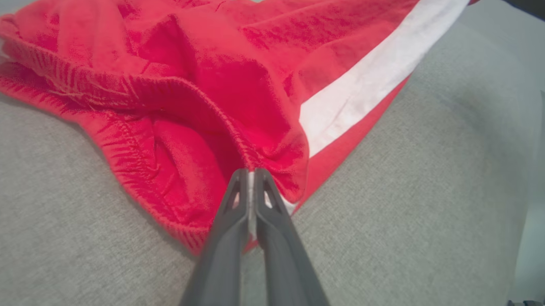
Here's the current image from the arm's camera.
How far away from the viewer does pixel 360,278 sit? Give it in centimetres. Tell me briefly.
The range from the camera to pixel 360,278 is 13.5 centimetres.
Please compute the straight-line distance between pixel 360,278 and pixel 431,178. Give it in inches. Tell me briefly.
The actual distance between pixel 360,278 and pixel 431,178 is close to 4.4 inches.
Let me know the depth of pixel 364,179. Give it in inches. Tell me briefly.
The estimated depth of pixel 364,179 from the camera is 6.9 inches.
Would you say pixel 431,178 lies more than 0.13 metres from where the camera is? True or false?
true
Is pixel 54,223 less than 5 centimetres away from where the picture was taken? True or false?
false
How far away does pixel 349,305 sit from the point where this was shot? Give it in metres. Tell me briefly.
The estimated depth of pixel 349,305 from the camera is 0.125 metres.
